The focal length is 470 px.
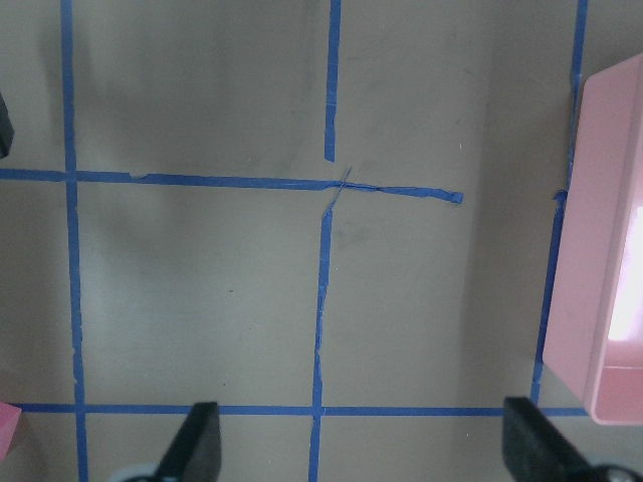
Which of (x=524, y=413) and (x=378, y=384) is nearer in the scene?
(x=524, y=413)

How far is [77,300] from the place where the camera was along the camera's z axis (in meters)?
0.460

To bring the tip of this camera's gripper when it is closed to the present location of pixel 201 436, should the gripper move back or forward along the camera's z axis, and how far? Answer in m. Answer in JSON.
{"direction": "back", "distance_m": 0.035}

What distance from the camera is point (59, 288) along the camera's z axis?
457 mm

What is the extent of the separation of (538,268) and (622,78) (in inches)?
7.54

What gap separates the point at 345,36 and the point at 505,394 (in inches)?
15.92

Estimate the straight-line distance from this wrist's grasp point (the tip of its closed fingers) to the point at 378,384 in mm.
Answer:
350

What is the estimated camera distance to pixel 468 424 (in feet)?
1.669

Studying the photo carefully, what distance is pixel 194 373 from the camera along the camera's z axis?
18.90 inches

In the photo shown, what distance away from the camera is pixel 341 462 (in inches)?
19.98

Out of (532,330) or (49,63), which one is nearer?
(49,63)

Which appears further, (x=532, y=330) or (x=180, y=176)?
(x=532, y=330)

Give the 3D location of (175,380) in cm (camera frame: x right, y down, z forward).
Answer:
(-15.2, 14.2, 48.0)

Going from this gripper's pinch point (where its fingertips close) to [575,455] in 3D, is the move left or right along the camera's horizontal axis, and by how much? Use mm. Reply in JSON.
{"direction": "right", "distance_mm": 48}

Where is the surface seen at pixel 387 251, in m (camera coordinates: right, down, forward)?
(0.065, 0.009, 0.471)

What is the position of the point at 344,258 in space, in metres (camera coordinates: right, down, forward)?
(0.022, 0.016, 0.470)

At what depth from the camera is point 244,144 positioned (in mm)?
445

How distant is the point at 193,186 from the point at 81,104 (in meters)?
0.124

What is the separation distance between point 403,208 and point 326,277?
4.09 inches

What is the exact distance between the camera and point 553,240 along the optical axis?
1.573 feet

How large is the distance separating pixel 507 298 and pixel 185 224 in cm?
33.7

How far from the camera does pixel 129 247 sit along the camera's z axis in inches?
17.90

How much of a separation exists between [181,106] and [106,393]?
298 millimetres

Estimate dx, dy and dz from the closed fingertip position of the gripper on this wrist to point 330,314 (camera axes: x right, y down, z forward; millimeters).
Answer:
(-5, 16, 318)

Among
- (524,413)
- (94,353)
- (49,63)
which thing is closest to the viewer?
(524,413)

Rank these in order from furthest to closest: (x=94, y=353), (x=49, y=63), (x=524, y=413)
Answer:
(x=94, y=353) > (x=49, y=63) > (x=524, y=413)

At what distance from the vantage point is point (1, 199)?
439mm
